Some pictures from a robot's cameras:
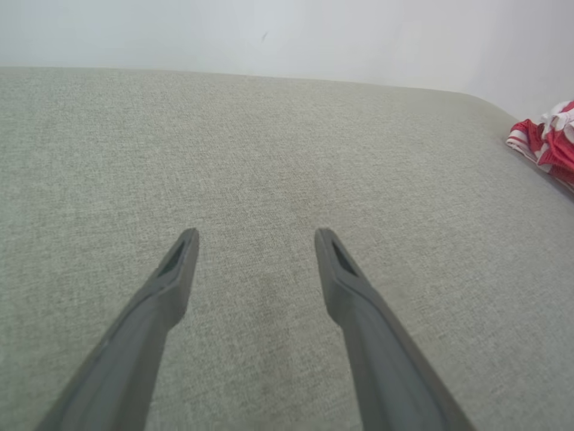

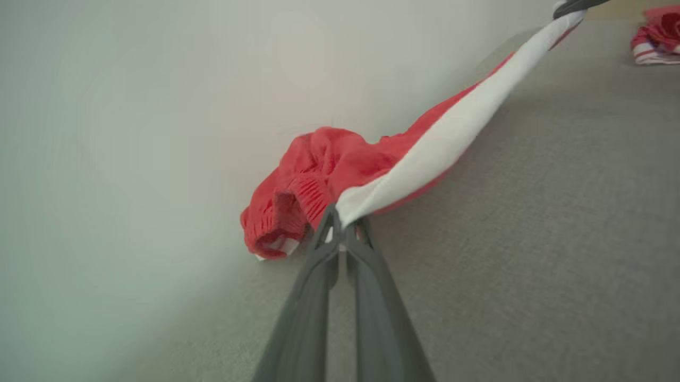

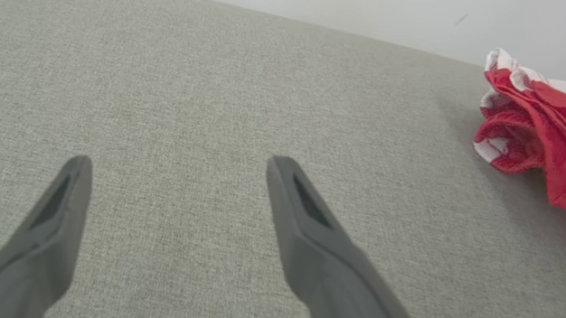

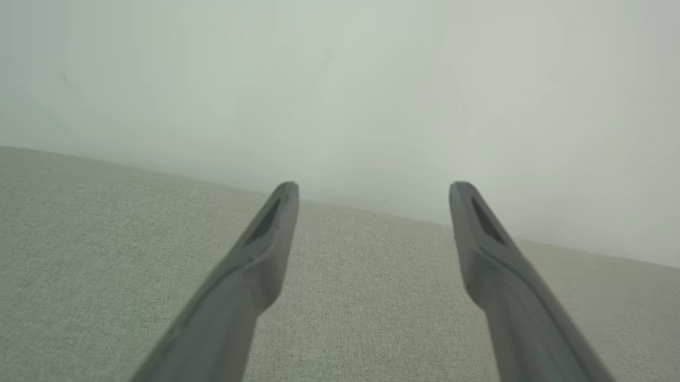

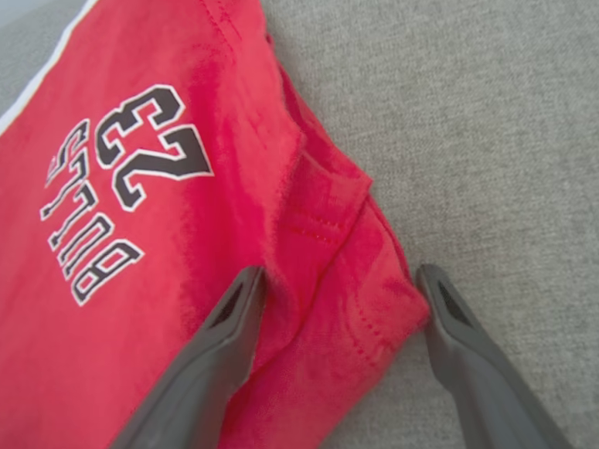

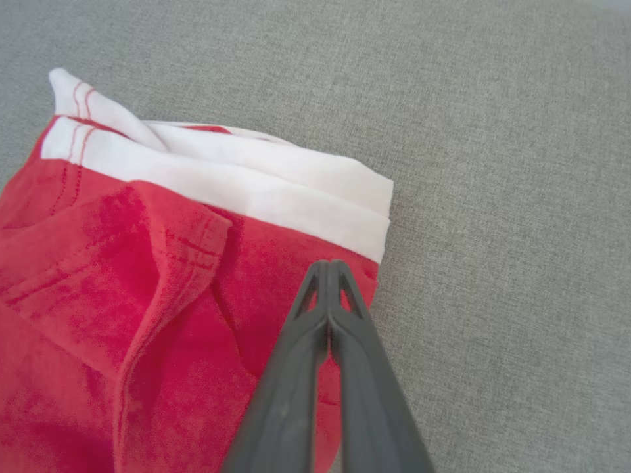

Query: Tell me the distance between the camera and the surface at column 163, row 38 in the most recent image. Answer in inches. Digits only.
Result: 7.8
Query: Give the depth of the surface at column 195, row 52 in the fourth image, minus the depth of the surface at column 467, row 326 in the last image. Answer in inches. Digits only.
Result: 12.9
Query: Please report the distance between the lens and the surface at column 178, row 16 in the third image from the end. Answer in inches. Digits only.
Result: 17.6
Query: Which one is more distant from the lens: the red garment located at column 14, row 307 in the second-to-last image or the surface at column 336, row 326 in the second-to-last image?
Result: red garment located at column 14, row 307 in the second-to-last image
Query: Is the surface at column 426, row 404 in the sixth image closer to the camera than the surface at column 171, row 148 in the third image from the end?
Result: Yes.
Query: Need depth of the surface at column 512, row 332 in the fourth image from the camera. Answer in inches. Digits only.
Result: 2.6
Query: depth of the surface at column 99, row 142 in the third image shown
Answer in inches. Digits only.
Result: 9.4
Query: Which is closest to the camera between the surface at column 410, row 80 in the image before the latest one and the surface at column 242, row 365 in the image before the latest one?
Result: surface at column 242, row 365 in the image before the latest one
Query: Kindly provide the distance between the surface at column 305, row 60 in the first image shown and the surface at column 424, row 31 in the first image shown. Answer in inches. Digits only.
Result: 10.2
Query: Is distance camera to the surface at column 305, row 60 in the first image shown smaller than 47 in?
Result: Yes.
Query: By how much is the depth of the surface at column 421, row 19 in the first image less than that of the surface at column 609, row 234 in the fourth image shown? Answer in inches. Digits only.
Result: 4.1
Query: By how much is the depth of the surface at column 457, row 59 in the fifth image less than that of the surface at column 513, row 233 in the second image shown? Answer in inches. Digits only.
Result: 1.9
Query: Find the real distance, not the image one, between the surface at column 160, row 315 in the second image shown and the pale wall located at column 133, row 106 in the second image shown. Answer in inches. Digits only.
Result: 9.7
